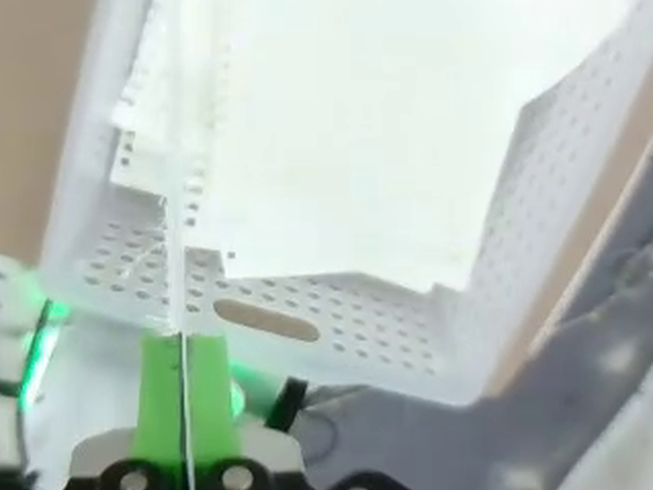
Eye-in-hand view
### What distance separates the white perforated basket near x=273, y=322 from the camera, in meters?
0.347 m

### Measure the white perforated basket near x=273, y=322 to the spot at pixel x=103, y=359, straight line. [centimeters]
20.2 cm

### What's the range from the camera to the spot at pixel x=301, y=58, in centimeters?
32.9 cm

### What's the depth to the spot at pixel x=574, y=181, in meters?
0.304 m

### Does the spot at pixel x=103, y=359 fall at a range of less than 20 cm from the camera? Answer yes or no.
No

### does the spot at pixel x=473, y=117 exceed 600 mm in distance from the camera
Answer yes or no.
No

